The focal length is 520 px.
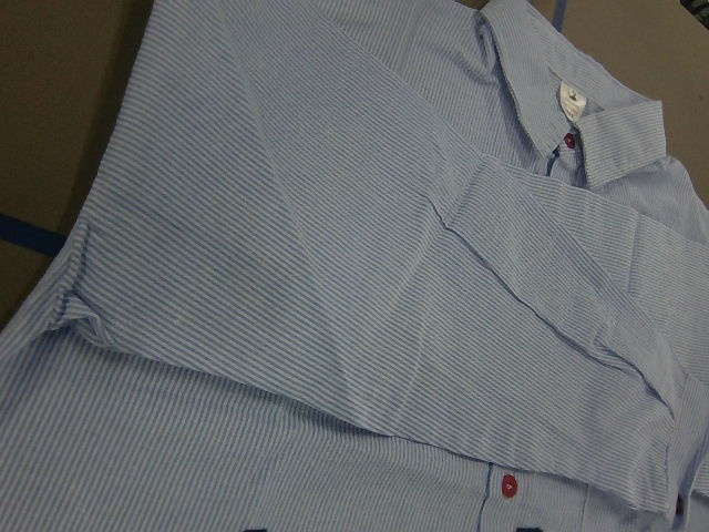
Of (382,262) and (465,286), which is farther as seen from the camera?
(465,286)

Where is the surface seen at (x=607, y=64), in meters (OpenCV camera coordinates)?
(0.201, -0.163, 0.410)

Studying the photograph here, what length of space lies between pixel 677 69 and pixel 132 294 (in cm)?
49.2

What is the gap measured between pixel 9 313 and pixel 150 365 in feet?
0.189

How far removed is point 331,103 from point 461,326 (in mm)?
146

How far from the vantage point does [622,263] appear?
37.8 centimetres

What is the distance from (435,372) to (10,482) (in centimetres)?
20.0

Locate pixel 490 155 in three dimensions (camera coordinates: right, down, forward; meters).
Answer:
(0.088, -0.074, 0.336)

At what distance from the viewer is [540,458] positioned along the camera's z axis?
0.315m

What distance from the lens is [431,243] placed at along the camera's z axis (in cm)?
29.7

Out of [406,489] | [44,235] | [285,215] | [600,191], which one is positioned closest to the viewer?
[44,235]

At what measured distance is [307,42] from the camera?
282mm

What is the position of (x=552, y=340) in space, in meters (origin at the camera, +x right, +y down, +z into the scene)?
(0.129, 0.047, 0.336)

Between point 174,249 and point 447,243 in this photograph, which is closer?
point 174,249

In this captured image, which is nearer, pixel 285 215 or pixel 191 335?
pixel 191 335

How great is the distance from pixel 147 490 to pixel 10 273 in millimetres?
105

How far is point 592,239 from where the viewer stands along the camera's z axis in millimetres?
366

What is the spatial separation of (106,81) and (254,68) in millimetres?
71

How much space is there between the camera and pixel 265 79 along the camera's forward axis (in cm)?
26.8

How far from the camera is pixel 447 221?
30.3 cm

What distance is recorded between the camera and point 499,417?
0.305 metres

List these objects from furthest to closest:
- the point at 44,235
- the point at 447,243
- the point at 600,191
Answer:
the point at 600,191 > the point at 447,243 > the point at 44,235

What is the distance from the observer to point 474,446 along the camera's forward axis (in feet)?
0.967
